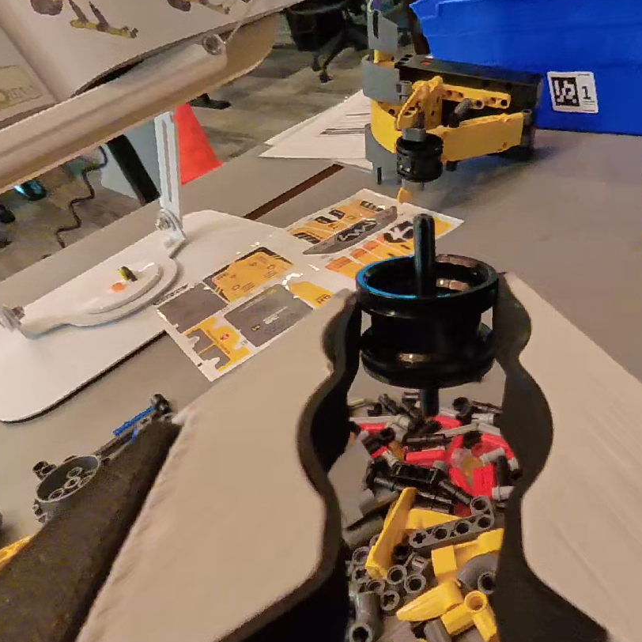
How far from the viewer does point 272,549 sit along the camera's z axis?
75 mm

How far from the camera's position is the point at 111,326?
46.6 cm

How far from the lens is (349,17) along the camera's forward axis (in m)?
4.202

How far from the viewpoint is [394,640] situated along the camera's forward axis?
190 mm

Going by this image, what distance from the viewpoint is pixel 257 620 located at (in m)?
0.067

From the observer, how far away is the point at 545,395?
94 millimetres

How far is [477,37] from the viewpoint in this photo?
1.610 ft

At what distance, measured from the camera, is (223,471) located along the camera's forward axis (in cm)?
8.8
